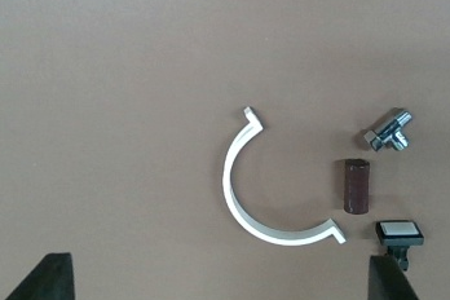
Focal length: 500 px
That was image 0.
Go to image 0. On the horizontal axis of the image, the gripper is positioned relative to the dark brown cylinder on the left.
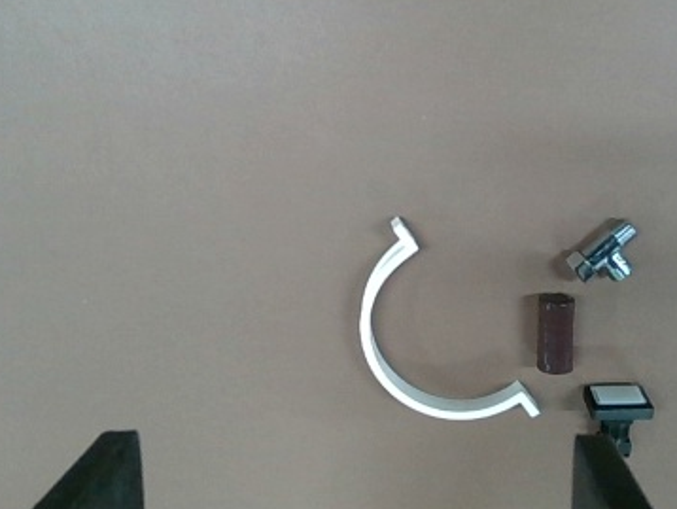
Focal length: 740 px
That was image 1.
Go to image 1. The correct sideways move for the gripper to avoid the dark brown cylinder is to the left.
